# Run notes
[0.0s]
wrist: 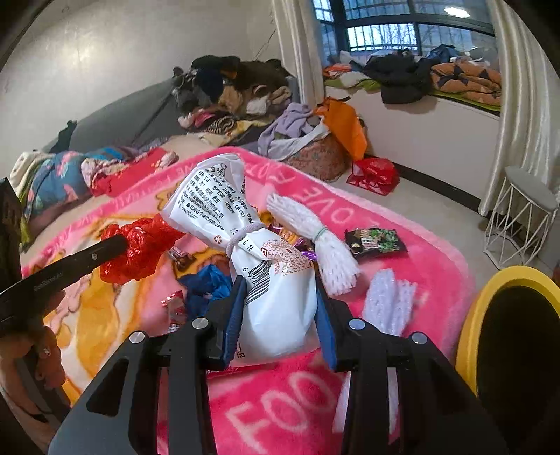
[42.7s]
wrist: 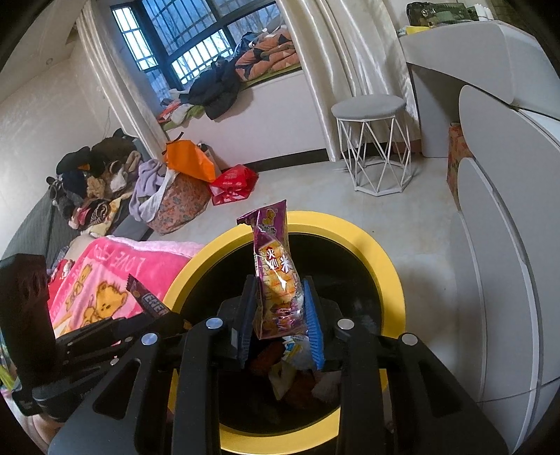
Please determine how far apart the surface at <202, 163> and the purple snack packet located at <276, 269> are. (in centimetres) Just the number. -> 156.4
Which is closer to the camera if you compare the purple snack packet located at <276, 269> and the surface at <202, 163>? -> purple snack packet located at <276, 269>
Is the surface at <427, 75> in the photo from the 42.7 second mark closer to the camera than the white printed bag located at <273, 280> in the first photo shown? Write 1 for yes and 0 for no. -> 0
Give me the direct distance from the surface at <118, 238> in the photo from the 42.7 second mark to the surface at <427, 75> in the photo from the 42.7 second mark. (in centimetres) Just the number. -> 151.5
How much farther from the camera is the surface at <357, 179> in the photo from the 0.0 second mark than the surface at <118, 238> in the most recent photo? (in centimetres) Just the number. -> 80.1
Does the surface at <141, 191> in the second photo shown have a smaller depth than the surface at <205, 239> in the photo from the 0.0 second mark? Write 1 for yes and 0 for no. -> 0
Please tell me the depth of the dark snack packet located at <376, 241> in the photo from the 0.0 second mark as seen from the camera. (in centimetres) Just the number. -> 25.5
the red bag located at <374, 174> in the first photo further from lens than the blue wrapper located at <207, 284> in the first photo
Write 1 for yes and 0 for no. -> 1
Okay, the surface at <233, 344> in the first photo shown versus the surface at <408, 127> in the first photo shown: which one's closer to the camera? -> surface at <233, 344> in the first photo shown
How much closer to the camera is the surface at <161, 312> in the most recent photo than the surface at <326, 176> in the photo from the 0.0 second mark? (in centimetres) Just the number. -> 127.9
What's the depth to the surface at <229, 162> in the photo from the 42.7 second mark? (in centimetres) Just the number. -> 167.3
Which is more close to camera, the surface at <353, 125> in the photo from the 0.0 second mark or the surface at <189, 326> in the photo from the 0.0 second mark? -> surface at <189, 326> in the photo from the 0.0 second mark
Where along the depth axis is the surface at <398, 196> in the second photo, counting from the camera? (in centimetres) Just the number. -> 91.7
